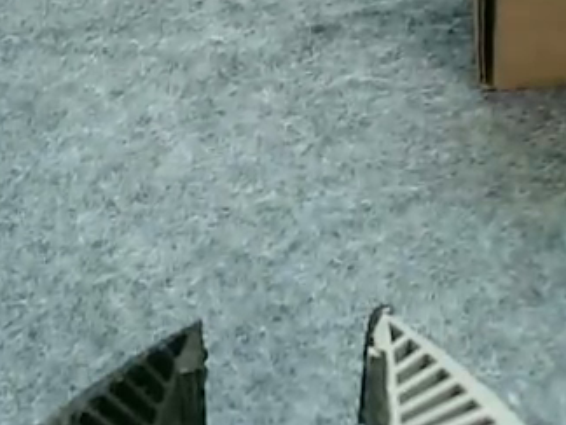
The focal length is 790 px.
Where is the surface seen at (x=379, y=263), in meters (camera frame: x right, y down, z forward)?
(0.020, 0.011, 0.166)

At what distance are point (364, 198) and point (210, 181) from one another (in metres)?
0.037

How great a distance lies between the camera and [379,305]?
16.3 centimetres

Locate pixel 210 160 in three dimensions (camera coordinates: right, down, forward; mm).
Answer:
(-17, -12, 186)

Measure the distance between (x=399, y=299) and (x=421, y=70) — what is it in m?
0.054

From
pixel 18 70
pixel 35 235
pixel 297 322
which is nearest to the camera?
pixel 297 322

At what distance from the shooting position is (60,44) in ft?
0.689

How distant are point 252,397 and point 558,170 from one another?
7.8 cm

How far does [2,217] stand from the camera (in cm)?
19.4

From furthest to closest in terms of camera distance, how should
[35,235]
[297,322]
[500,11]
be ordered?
[35,235]
[297,322]
[500,11]

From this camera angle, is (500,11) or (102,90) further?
(102,90)

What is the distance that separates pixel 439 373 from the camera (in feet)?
0.376

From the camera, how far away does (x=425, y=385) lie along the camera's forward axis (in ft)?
0.370

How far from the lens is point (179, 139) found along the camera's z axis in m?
0.190

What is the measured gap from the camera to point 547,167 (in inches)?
6.51

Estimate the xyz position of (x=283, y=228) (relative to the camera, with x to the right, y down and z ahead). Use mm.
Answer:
(0, 3, 175)

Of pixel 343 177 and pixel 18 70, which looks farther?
pixel 18 70

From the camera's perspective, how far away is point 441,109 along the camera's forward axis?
0.176 m

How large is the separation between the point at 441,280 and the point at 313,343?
2.9 centimetres

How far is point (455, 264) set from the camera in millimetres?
163

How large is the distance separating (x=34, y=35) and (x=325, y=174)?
9.4 centimetres

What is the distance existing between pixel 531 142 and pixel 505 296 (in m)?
0.034
